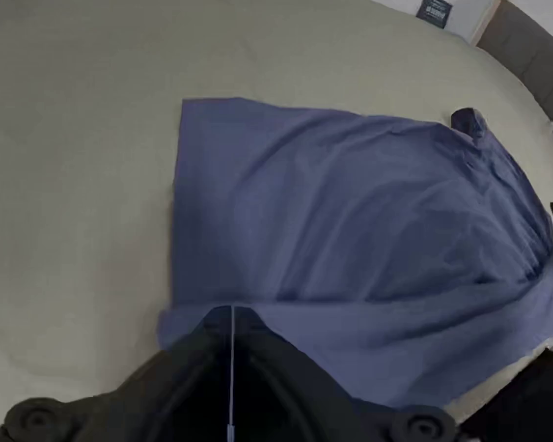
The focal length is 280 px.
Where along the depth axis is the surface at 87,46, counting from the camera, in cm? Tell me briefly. Looks like 30.3 centimetres.
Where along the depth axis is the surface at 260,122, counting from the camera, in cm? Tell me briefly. Looks like 29.9 centimetres.
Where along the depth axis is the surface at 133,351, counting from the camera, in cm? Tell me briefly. Looks like 17.2 centimetres.
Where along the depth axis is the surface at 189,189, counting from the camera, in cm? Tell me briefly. Looks like 24.2 centimetres.
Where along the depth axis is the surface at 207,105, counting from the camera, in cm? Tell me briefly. Looks like 29.4 centimetres.
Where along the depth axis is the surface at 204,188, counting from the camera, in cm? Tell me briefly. Looks like 24.6 centimetres.
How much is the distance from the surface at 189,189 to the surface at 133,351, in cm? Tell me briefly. It comes to 14.6 centimetres.
